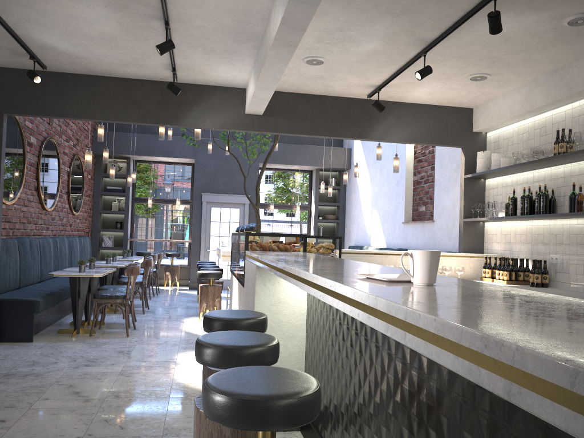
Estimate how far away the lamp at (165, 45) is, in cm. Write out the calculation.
Edges: (158, 52), (173, 41)
Real size ≈ 15.0 cm
Size in the image = √((173 − 158)² + (52 − 41)²) = 19 px
Focal length ≈ 510 px
Distance = focal length × real size ÷ size in the image = 510 × 15.0 ÷ 19 = 402.6 cm
